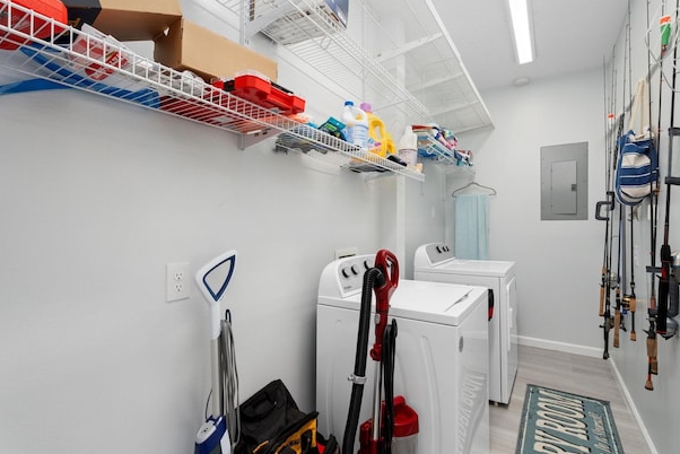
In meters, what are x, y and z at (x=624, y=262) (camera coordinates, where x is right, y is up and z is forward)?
(2.00, -0.25, 2.33)

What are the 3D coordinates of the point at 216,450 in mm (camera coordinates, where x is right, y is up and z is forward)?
(-371, -671, 1019)

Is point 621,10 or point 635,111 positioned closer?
point 635,111

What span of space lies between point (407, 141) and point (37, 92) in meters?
1.73

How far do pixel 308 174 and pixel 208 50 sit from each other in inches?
32.3

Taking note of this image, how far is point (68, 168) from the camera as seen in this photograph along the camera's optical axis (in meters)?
0.88

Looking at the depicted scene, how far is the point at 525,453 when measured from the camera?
190cm

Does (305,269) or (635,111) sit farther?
(635,111)

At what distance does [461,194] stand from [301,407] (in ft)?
9.86

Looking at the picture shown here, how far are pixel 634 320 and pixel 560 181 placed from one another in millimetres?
1752

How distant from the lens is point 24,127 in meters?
0.81

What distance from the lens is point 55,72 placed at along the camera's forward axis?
0.78 metres

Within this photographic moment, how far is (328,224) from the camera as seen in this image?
1.86 m

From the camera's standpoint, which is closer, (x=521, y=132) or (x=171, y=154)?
(x=171, y=154)

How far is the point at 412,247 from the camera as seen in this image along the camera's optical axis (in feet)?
9.00

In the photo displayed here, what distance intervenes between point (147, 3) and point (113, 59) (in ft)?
0.64

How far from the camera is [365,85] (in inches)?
87.5

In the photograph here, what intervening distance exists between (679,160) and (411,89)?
1.84 metres

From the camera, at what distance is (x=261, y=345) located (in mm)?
1453

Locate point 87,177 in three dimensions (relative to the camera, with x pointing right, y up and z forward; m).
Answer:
(-0.68, 0.13, 0.92)

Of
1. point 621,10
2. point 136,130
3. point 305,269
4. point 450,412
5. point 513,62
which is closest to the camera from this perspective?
point 136,130

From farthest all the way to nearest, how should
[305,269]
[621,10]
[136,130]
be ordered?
1. [621,10]
2. [305,269]
3. [136,130]

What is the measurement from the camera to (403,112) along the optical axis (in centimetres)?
254
